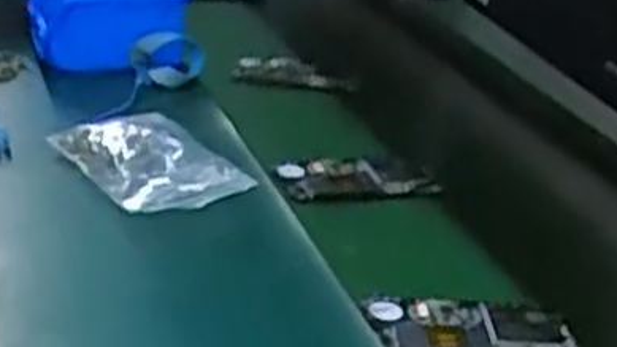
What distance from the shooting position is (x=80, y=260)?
0.688 meters

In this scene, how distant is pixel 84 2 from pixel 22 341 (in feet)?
1.458

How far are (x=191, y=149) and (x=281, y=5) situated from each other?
1.950ft

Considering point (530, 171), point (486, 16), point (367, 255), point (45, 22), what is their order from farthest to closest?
point (486, 16)
point (45, 22)
point (530, 171)
point (367, 255)

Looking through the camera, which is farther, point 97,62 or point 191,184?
point 97,62

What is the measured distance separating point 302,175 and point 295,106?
6.66 inches

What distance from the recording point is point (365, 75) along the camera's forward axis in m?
1.056

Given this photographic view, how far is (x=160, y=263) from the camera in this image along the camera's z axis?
695 mm

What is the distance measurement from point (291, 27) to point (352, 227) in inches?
23.79

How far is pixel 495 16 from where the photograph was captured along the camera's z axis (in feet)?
3.899

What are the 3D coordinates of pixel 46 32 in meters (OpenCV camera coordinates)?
(-0.230, -0.124, 0.967)

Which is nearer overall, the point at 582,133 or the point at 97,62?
the point at 582,133

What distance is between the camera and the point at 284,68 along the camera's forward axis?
1.067 meters

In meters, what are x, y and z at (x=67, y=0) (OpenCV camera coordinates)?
(-0.214, -0.154, 0.981)

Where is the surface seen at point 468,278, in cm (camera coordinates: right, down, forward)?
(11.9, 7.8, 82.7)

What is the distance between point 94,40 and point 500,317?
0.464 metres

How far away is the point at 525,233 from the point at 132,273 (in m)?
0.334

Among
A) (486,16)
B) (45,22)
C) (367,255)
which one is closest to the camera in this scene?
(367,255)

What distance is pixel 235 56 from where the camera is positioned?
3.484 ft

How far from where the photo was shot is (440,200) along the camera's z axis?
0.854 m

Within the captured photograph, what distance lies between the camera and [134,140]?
31.58 inches

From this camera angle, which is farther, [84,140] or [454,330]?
[84,140]

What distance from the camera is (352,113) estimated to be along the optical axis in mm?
1044
